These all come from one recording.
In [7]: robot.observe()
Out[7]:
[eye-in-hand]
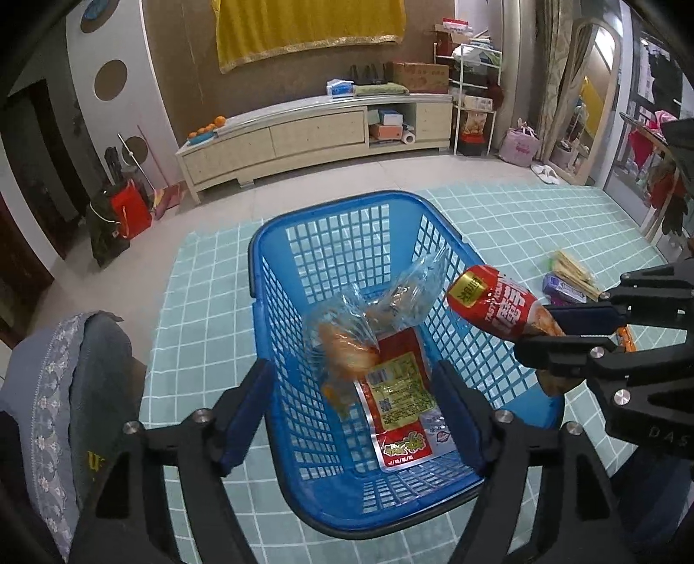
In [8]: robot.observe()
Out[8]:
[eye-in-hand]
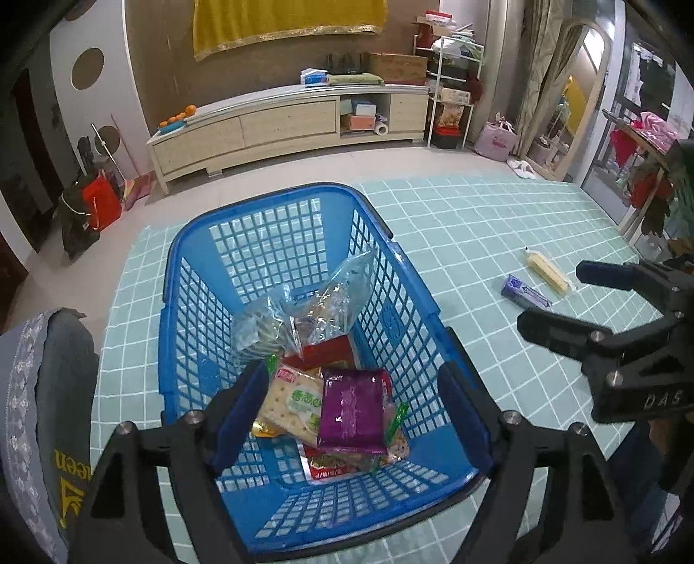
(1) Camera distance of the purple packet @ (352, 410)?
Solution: 19.6 centimetres
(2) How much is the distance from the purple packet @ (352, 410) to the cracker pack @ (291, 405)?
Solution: 5.4 centimetres
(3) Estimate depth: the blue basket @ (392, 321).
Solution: 20.7 centimetres
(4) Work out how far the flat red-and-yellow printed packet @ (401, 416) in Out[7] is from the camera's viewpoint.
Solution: 23.1 centimetres
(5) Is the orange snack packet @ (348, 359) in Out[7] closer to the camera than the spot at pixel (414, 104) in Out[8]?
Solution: Yes
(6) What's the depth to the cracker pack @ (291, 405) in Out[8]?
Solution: 20.9 centimetres
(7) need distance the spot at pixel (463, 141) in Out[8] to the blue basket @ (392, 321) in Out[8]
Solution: 184.2 centimetres
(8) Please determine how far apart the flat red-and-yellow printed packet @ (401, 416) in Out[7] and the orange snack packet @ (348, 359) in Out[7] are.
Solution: 7.6 centimetres
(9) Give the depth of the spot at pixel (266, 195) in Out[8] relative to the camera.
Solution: 22.3 centimetres
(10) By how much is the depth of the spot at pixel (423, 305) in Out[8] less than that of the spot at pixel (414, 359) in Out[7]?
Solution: 9.9 centimetres
